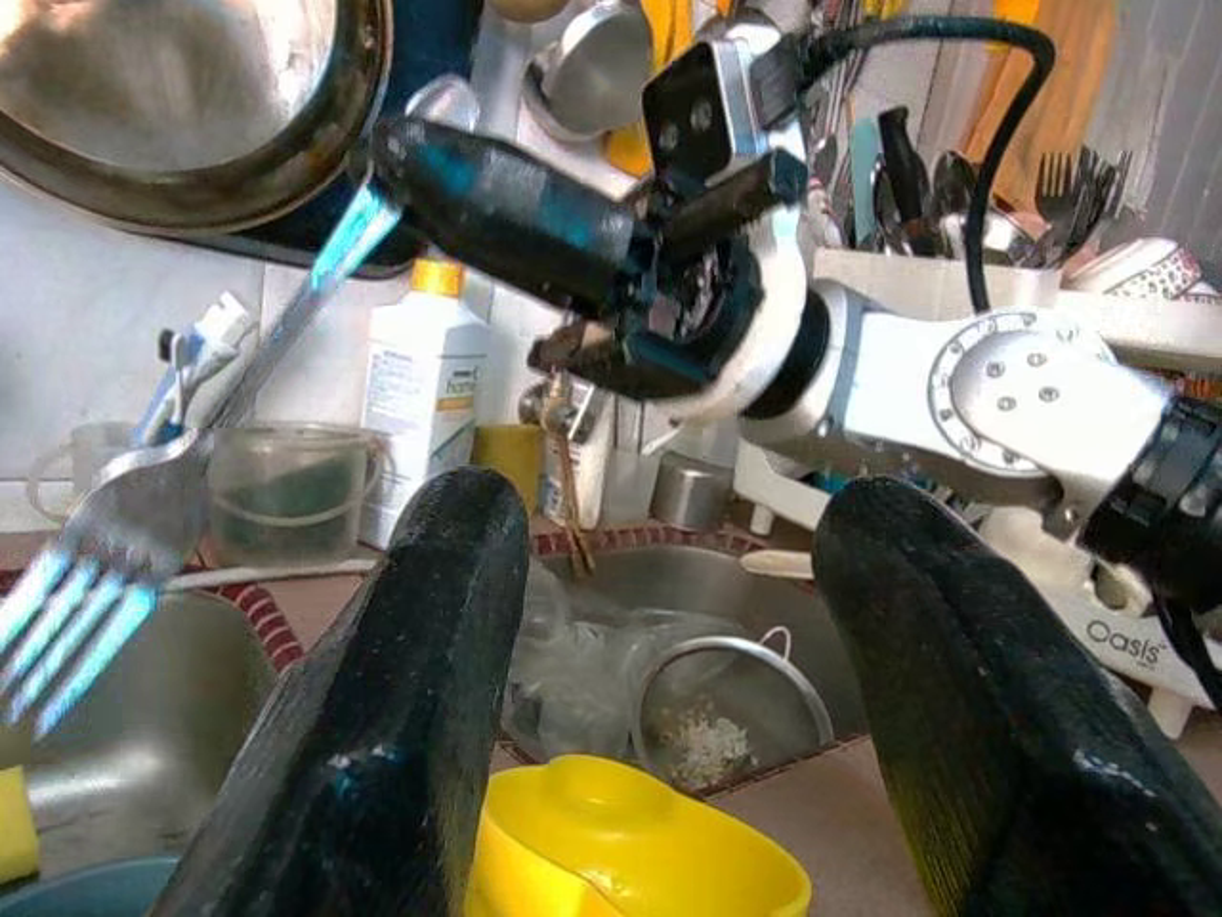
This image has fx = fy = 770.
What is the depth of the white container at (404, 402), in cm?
59.0
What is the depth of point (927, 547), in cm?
8.1
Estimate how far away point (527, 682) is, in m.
0.63
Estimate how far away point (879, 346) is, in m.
0.24
